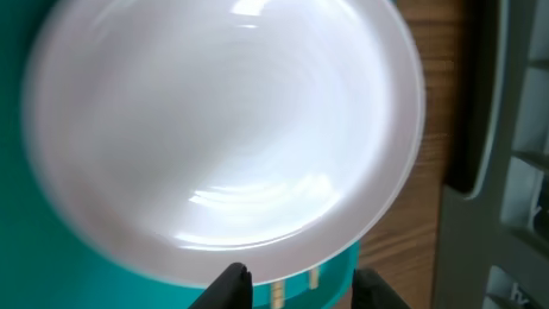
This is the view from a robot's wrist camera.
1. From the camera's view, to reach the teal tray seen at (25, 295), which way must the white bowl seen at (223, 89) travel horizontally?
left
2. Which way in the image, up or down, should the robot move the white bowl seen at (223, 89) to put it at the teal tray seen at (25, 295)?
down
